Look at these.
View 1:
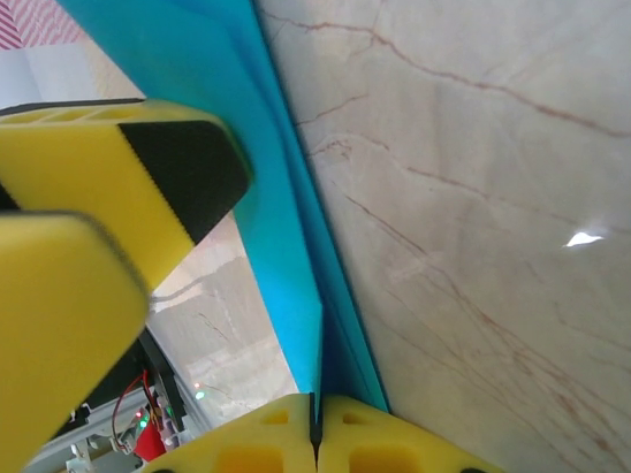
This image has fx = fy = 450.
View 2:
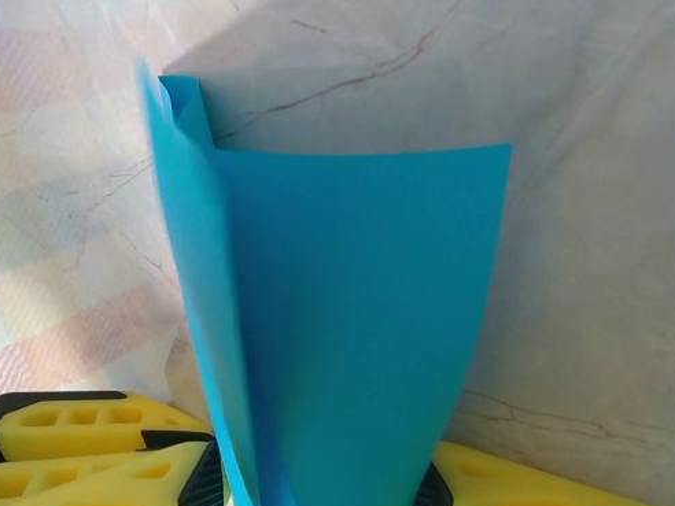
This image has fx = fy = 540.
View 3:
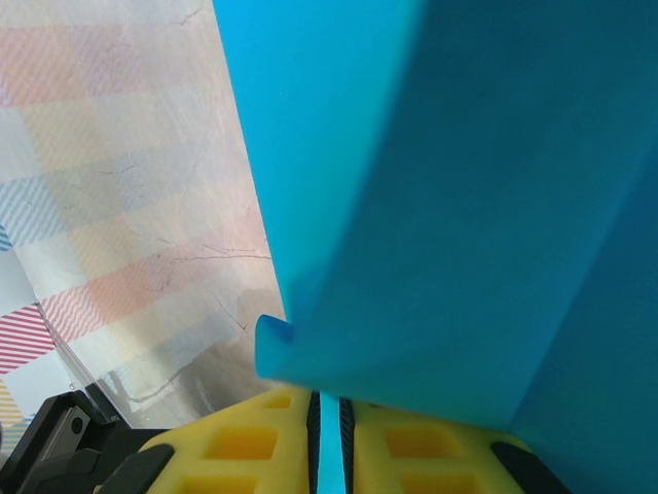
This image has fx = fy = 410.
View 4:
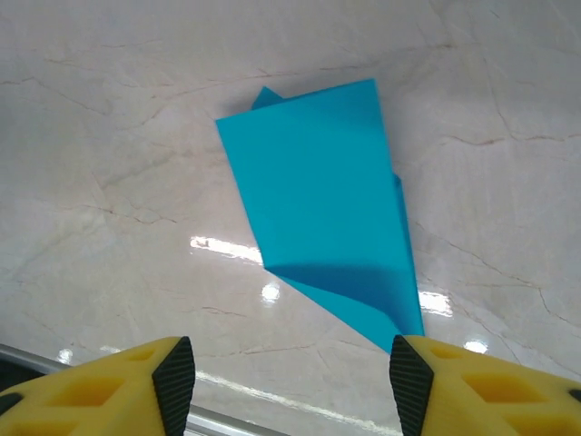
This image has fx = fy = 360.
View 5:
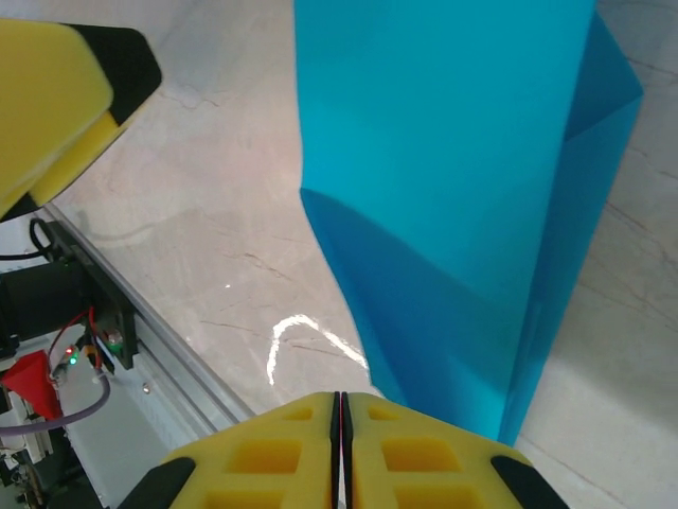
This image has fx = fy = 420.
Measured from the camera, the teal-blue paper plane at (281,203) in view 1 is 0.084 m away.
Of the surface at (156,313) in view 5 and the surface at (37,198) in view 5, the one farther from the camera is the surface at (156,313) in view 5.
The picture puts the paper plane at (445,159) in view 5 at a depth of 0.107 m.
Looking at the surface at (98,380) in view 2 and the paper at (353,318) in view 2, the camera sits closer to the paper at (353,318) in view 2.
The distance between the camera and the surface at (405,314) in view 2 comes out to 0.076 m.
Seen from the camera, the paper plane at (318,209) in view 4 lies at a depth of 0.217 m.
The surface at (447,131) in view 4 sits 0.191 m from the camera.
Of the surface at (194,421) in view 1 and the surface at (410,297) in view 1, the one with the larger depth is the surface at (194,421) in view 1.
